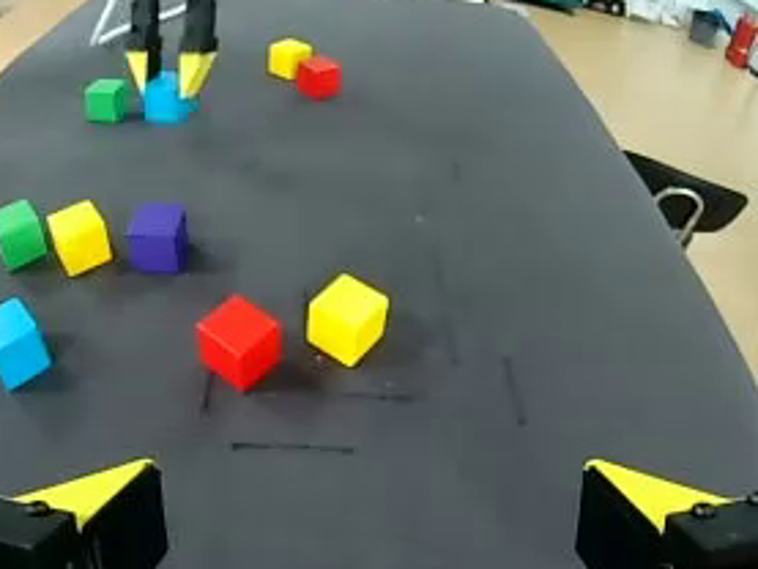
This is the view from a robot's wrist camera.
Which direction, right or left, would a camera pan that heads away from the blue cube @ column 6, row 329?
=> Right.
Which way, right or left in the camera's view, would the yellow cube @ column 348, row 315 move if kicked on the side turned toward the blue cube @ column 6, row 329?
=> Right.
If the green cube @ column 20, row 231 tows the yellow cube @ column 348, row 315 behind it, which way is the pair heading in the image, right or left?
=> Left.
Where, left or right, would the purple cube @ column 160, row 225 be in a top-bottom flipped copy of the picture?
=> Left.
To remove the purple cube @ column 160, row 225 from the shot by discarding one half, right or left, which half goes?
=> Left.
To touch the red cube @ column 239, row 335 and then the green cube @ column 20, row 231, should the gripper travel to the right or left?
=> Left.
